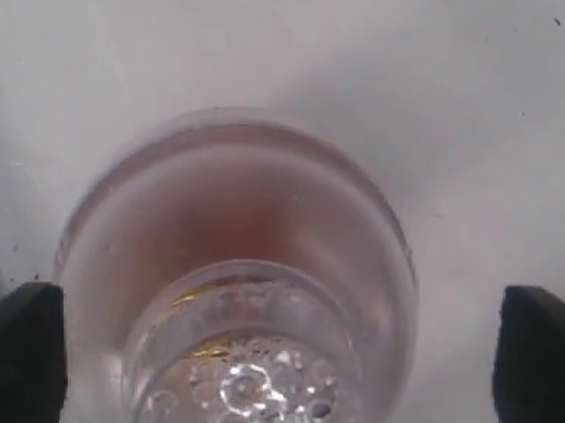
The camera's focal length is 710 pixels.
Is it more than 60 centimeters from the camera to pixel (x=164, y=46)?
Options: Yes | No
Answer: No
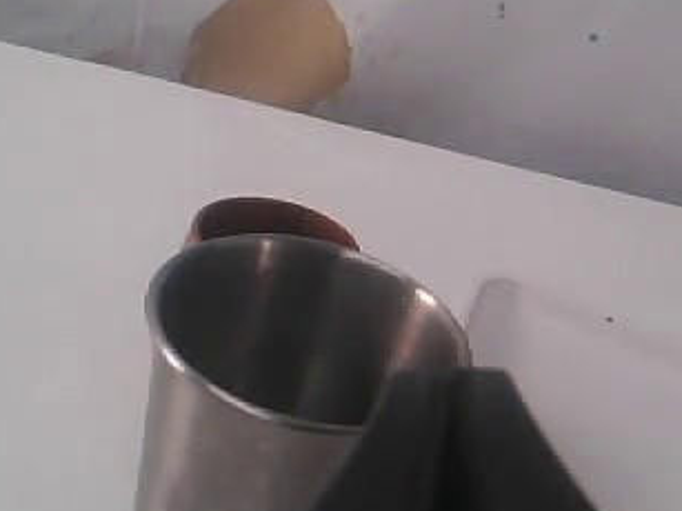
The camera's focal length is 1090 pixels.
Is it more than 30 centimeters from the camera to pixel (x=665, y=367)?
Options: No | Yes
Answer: Yes
